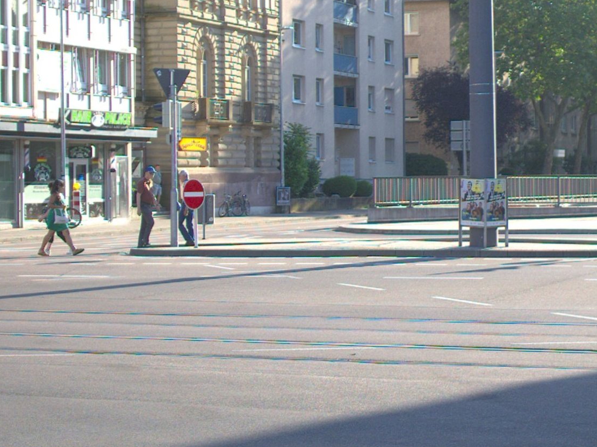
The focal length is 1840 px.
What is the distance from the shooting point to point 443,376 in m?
14.0

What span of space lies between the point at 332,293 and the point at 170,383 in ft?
33.6

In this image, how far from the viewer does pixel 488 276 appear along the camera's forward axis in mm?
26732

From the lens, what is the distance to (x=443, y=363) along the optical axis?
15.3 meters

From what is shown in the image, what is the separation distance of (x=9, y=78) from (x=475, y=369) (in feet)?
170

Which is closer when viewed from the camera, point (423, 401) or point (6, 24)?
point (423, 401)

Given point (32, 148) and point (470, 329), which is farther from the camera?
point (32, 148)

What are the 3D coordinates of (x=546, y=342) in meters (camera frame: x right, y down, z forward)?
(2.30, 1.09, 17.09)

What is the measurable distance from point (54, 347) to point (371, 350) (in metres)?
2.91

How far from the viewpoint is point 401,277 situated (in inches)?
1061

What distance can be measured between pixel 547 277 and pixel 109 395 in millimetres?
14984

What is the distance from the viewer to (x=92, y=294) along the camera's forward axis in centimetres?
2387

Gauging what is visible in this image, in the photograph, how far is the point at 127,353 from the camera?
1631 cm

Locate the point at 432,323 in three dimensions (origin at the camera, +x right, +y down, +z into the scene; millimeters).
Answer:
(1418, 1047, 19443)

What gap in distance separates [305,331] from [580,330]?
2762mm

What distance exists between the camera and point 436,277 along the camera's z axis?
2682 centimetres

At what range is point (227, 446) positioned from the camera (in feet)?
33.9

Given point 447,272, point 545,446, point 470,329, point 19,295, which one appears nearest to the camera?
point 545,446

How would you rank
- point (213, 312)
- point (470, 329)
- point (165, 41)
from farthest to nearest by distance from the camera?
1. point (165, 41)
2. point (213, 312)
3. point (470, 329)

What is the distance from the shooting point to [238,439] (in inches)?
419

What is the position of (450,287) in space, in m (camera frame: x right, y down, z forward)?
(2.01, 0.85, 24.42)

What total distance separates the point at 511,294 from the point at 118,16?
48.6 metres

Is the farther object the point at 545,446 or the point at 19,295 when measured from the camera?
the point at 19,295
